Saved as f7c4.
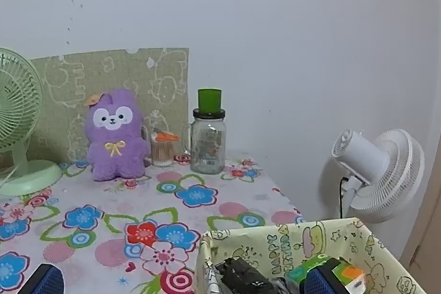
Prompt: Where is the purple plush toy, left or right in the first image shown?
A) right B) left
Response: B)

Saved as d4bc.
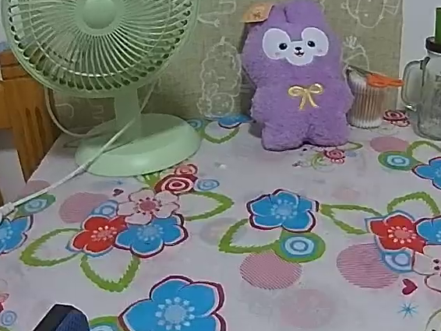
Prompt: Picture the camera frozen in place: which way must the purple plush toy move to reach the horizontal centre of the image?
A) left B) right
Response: A)

